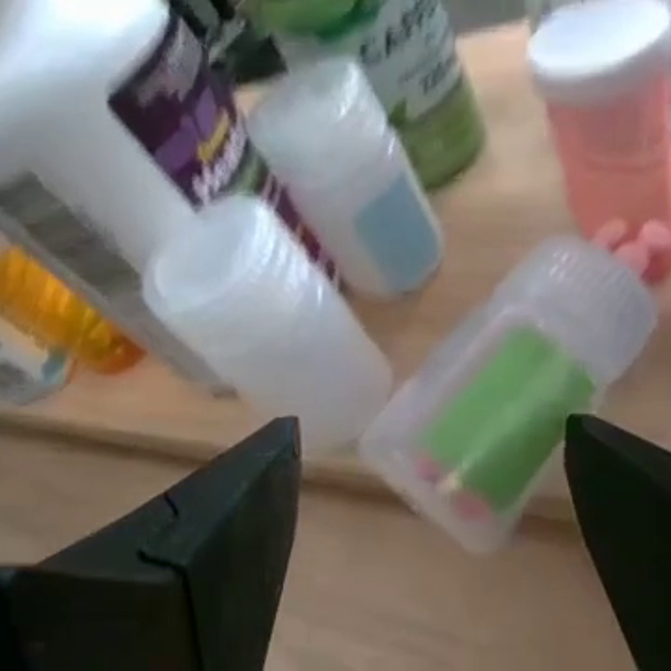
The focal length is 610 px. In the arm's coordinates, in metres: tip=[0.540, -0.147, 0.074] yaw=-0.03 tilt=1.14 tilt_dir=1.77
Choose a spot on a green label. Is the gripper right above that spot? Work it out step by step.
Green label: pixel (511, 420)
Going straight down, the gripper lands at: (548, 567)
Error right in the image ≈ 0.012 m (measured in the arm's xy plane; from this camera angle, the point appears left of the landing spot)
Error up in the image ≈ 0.003 m
Image right, in the arm's axes = (cos(yaw), sin(yaw)) = (cos(-0.03), sin(-0.03)) = (1.000, -0.030)
Image up, in the arm's axes = (-sin(yaw), cos(yaw)) = (0.030, 1.000)
Move = error right × image right + error up × image up = 0.012 × (1.000, -0.030) + 0.003 × (0.030, 1.000) = (0.012, 0.003) m
Target = tip + move = (0.540, -0.147) + (0.012, 0.003) = (0.552, -0.144) m
Length of the move = √(0.012² + 0.003²) = 0.012 m
Lined up (within 0.02 m)? 0.012 < 0.02, so yes
